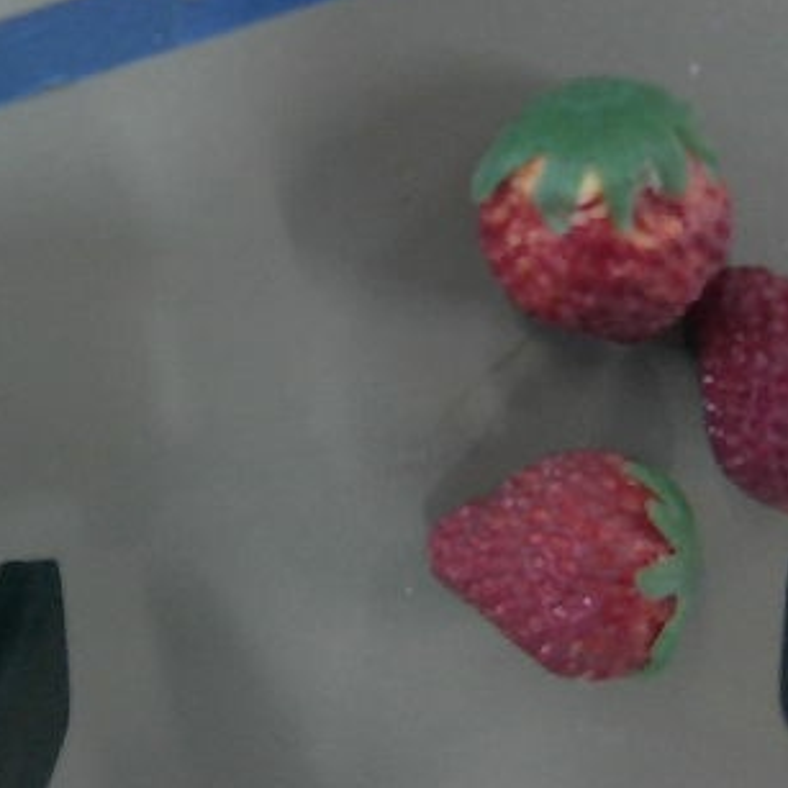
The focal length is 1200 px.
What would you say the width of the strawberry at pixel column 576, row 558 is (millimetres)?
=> 30 millimetres
